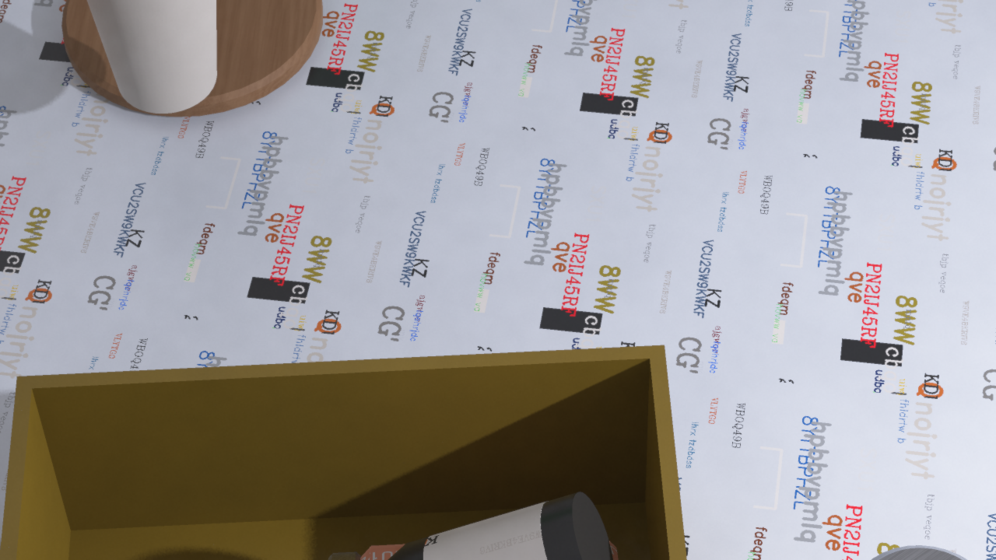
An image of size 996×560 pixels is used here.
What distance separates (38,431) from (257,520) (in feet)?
0.433

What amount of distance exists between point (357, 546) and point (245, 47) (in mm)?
342

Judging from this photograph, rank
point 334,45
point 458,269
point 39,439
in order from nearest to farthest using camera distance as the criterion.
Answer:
point 39,439 → point 458,269 → point 334,45

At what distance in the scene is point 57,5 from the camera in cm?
152.6

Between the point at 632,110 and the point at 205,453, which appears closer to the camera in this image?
the point at 205,453

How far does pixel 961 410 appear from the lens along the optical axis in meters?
1.323

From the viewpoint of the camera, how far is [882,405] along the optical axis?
52.20 inches

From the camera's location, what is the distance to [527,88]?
1474 millimetres

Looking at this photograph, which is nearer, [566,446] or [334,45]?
[566,446]

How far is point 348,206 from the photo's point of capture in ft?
4.662

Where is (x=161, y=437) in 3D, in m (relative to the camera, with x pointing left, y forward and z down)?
(0.159, 1.229, 0.075)

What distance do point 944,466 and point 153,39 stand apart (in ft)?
1.504

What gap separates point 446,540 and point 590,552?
0.065m

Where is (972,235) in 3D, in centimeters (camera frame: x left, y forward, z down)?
(-25.5, 139.6, -2.4)

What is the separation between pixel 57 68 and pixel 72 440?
1.099ft

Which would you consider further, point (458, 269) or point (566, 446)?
point (458, 269)

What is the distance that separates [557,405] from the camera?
1223 mm

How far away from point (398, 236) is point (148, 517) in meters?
0.223

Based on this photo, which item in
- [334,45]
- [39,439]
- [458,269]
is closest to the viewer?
[39,439]

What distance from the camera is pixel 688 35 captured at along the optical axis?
149.7cm

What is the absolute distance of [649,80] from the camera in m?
1.475

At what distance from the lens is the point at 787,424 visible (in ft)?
4.330

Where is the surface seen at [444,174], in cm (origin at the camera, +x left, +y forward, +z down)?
(2.9, 143.4, -5.8)
